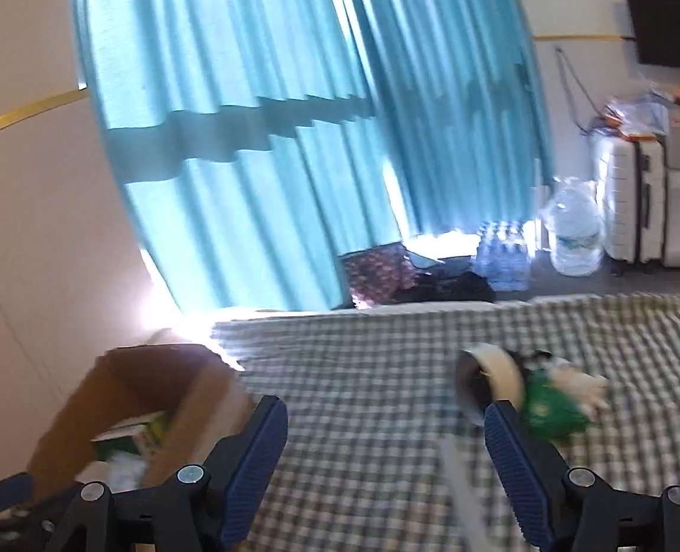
Query: If you measured from the camera, how much farther would the dark core at (x=477, y=386) be than the green packet at (x=553, y=411)? Roughly is fine.
Result: About 0.07 metres further away.
Query: If you measured from the camera, how much farther would the point at (x=329, y=460) be than the long white tube at (x=476, y=520)? Roughly is fine.
Result: About 0.11 metres further away.
Query: If you measured from the camera, how much farther would the point at (x=512, y=23) be than the point at (x=150, y=42)? Roughly is fine.
Result: About 0.64 metres further away.
Query: If you measured from the camera, how much farther would the point at (x=305, y=133) be than the point at (x=189, y=27)? Roughly is fine.
Result: About 0.54 metres further away.
